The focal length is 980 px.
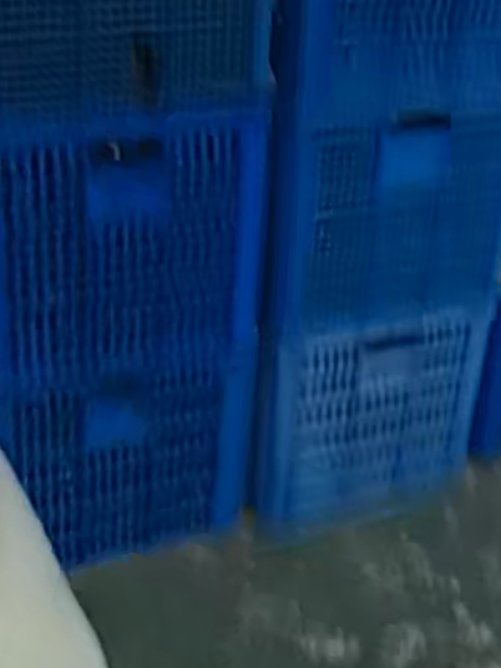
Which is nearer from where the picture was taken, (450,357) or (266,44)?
(266,44)

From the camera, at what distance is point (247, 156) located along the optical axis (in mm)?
1404

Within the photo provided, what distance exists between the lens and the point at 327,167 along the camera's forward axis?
1469mm

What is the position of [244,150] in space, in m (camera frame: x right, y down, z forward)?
(-0.008, -0.263, 1.397)

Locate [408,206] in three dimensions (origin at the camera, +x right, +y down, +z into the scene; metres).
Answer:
(0.252, -0.204, 1.571)

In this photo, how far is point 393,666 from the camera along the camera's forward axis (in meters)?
1.52

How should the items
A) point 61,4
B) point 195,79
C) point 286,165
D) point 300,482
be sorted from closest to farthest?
point 61,4
point 195,79
point 286,165
point 300,482

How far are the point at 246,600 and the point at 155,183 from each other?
0.69 m

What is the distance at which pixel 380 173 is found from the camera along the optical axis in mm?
1488

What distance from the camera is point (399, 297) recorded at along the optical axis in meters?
1.66

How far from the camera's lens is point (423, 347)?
176.0 cm

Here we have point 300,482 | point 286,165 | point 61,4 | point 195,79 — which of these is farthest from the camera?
point 300,482

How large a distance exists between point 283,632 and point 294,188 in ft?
2.24

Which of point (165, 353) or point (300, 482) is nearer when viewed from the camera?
point (165, 353)

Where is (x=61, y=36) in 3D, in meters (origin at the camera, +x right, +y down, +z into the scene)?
(-0.234, -0.368, 1.195)

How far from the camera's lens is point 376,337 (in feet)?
5.57

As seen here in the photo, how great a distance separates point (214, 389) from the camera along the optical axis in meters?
1.59

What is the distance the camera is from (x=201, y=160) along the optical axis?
1331mm

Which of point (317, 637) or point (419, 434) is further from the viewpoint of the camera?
point (419, 434)

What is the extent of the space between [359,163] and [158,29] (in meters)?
0.39

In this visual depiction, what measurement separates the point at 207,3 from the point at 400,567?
3.212 ft

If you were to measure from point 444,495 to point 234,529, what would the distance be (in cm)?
49.1

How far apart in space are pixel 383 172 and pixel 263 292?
0.27 metres
